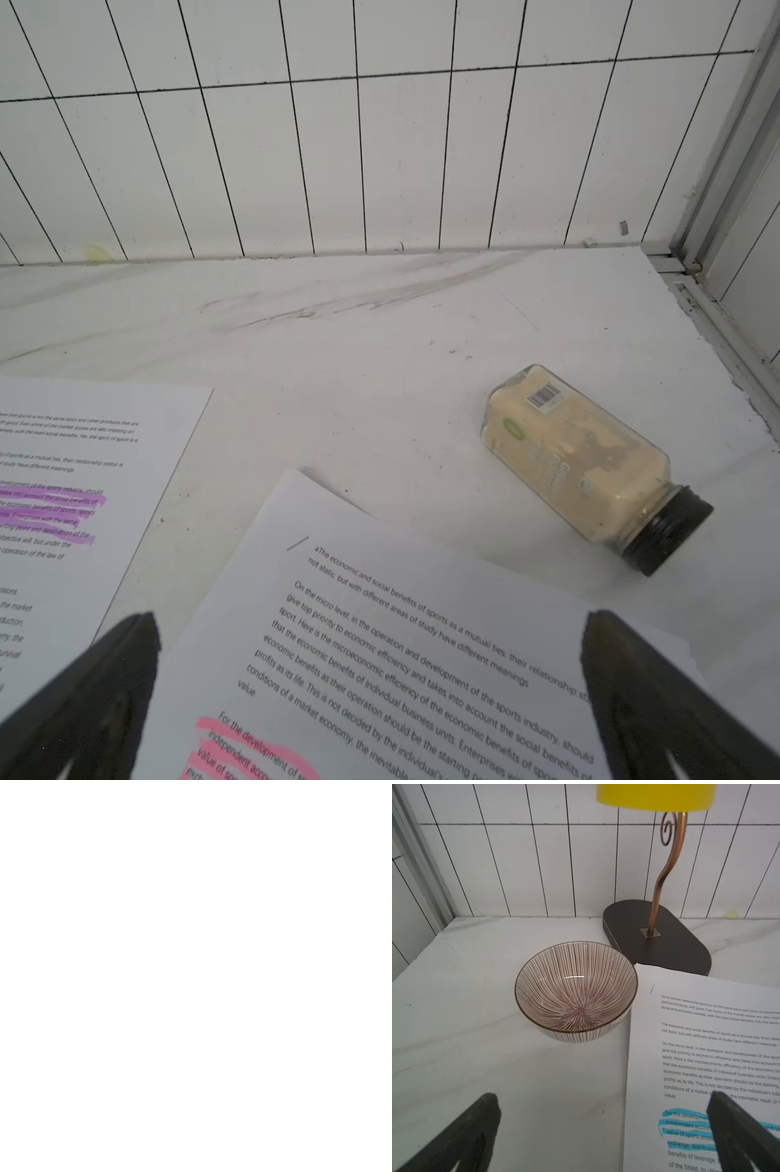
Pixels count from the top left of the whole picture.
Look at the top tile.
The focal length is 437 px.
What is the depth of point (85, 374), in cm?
33.9
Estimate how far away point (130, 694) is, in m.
0.09
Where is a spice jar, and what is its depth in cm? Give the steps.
Pixel: (594, 466)
Edges: (552, 508), (626, 425)
Apparent span = sqrt((626 - 552)^2 + (508 - 425)^2) = 111 px
Actual span: about 5.4 cm
Distance from the camera = focal length * actual span / apparent span = 437 * 5.4 / 111 = 21.3 cm
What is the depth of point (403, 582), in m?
0.22
